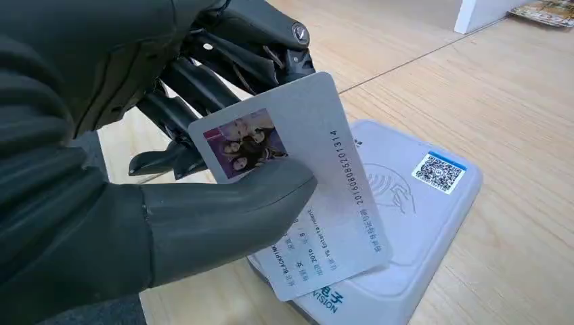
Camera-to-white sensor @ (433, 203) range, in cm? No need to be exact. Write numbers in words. fifteen centimetres
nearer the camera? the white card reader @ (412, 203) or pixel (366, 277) pixel (366, 277)
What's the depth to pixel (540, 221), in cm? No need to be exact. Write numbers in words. seventeen centimetres
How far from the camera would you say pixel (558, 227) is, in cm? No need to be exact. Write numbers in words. seventeen centimetres
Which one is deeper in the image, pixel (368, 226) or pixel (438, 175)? pixel (438, 175)
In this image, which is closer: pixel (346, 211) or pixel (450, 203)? pixel (346, 211)
